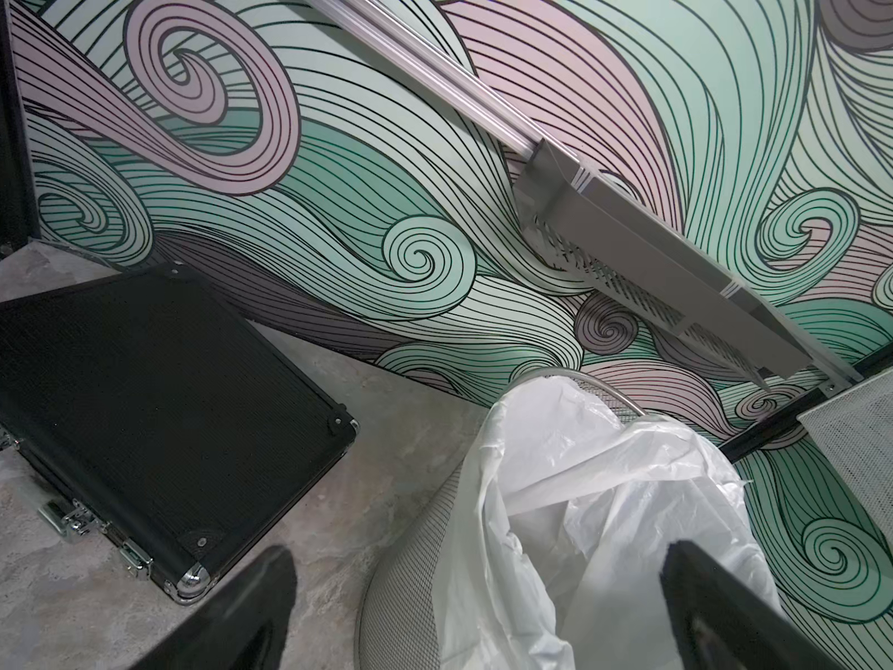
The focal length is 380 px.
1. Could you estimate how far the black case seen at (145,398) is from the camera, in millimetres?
346
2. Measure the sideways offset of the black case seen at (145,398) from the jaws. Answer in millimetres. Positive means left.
308
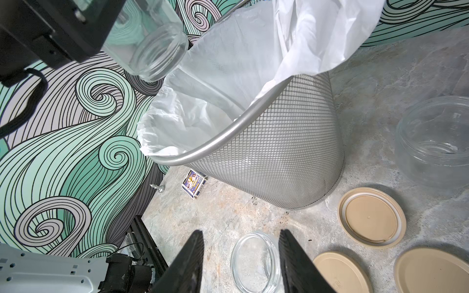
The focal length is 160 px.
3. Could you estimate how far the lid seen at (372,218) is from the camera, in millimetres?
260
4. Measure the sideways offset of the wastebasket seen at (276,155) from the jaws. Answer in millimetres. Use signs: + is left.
-37
